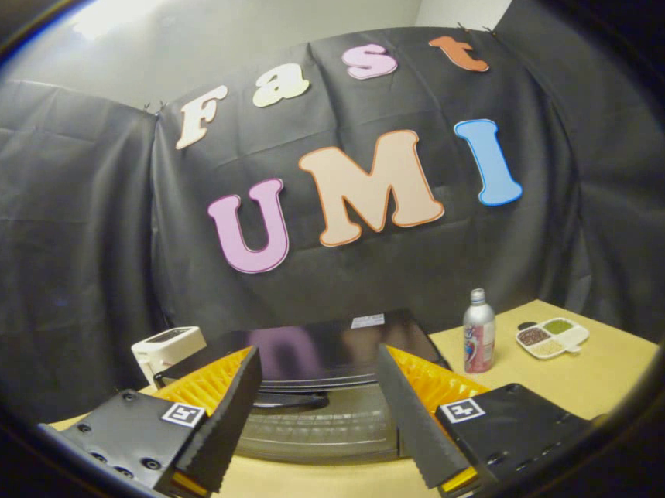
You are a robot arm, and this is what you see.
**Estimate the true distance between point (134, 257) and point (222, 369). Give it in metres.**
0.954 m.

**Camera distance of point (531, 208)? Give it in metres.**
0.589 m.

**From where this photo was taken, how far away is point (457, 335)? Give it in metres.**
0.595 m.

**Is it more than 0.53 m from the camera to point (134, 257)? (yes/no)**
Yes.

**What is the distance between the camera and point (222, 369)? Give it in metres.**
0.109 m.

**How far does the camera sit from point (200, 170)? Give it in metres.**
0.824 m.

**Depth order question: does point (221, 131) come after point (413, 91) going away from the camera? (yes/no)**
Yes.

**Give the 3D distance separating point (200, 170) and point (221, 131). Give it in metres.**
0.191 m.

